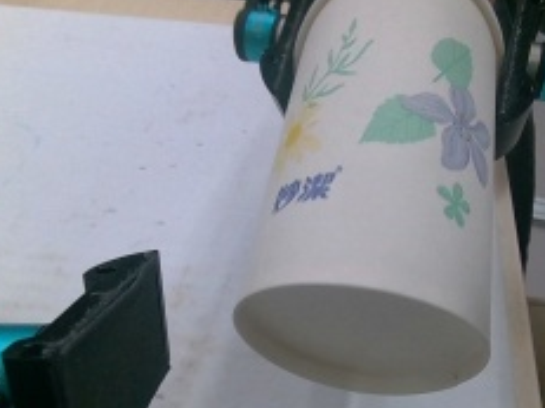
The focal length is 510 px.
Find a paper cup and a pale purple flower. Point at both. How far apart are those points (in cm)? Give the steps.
Paper cup: pixel (362, 312), depth ≈ 9.0 cm
Pale purple flower: pixel (468, 133), depth ≈ 10.3 cm
Offset in the image plane ≈ 4.2 cm
Depth offset = 10.3 − 9.0 = 1.3 cm
Straight-line distance = √(offset in the image plane² + depth offset²) = √(4.2² + 1.3²) = 4.4 cm
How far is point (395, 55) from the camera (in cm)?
10.5
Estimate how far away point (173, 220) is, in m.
0.293
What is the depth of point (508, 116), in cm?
12.7
